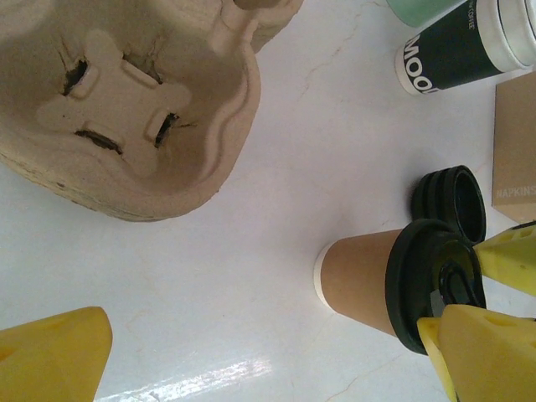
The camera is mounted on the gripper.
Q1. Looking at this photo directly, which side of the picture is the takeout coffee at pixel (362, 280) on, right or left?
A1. right

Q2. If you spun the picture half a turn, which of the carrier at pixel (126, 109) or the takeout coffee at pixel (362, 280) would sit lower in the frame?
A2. the carrier

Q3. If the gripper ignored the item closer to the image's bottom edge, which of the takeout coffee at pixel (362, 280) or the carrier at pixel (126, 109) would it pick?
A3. the carrier

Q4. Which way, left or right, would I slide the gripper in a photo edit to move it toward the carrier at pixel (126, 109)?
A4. left

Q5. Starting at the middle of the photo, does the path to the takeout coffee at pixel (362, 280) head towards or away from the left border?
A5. away from

